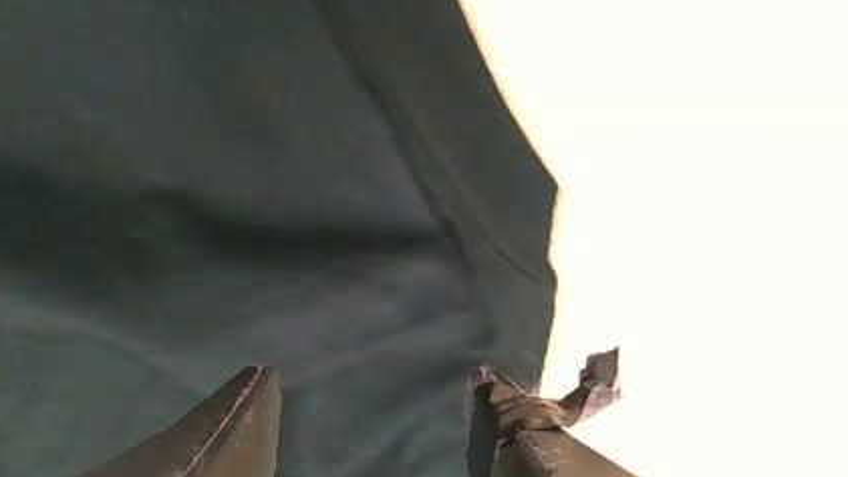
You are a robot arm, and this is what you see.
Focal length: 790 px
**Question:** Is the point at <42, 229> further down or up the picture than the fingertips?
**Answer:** Up.

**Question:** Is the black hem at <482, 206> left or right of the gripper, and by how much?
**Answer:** 2.7 cm to the right.

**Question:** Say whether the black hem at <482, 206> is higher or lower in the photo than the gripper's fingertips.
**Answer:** Higher.

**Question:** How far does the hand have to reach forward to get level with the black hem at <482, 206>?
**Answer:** 6.0 cm.

